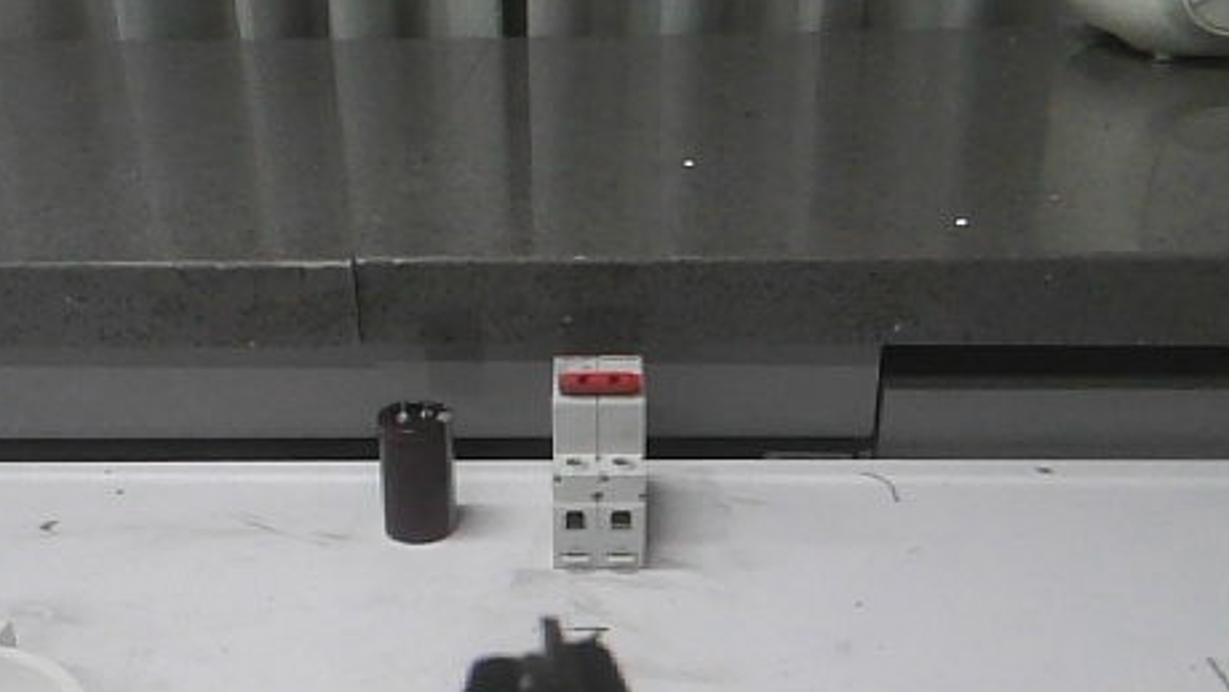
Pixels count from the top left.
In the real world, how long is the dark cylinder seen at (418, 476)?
5.7 centimetres.

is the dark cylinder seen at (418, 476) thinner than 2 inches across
Yes.

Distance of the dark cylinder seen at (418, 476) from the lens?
51.7 centimetres.

